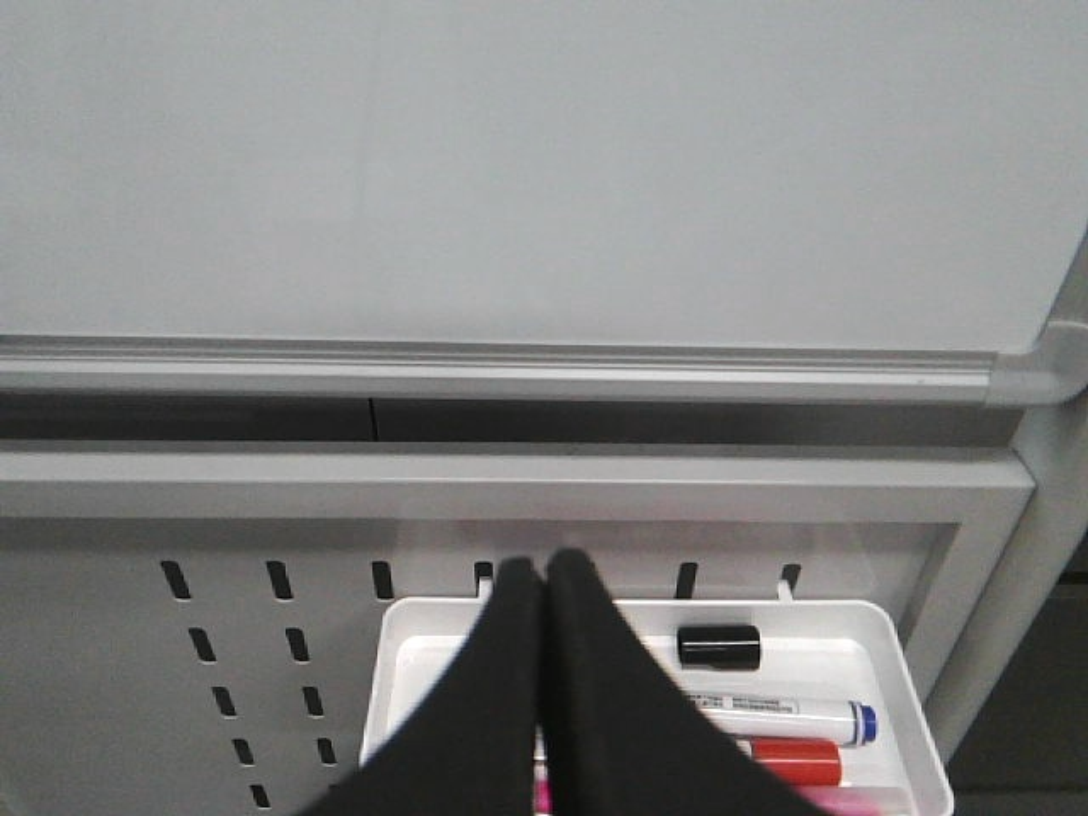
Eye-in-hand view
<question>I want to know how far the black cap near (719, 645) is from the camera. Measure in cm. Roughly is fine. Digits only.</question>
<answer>34</answer>
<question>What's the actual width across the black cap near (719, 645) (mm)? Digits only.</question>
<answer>18</answer>
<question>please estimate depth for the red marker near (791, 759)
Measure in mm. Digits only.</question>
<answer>308</answer>
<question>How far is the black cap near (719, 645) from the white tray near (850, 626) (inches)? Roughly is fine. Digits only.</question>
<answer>2</answer>
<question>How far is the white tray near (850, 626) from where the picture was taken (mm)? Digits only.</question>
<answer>343</answer>
